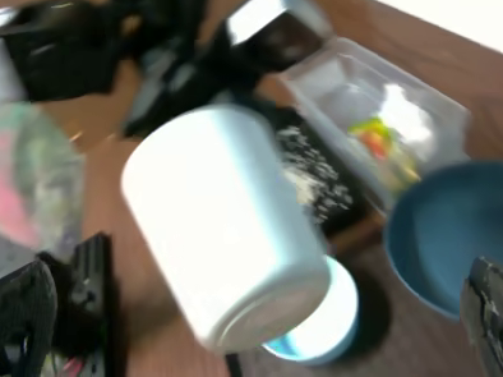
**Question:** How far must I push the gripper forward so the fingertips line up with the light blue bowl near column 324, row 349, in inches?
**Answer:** 8.5

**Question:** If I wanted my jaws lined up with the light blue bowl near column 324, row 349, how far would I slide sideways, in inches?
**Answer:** 2.8 right

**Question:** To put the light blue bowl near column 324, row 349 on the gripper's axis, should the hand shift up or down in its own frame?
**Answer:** down

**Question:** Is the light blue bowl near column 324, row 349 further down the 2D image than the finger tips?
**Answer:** yes

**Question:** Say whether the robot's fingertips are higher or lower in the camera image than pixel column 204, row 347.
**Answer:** higher

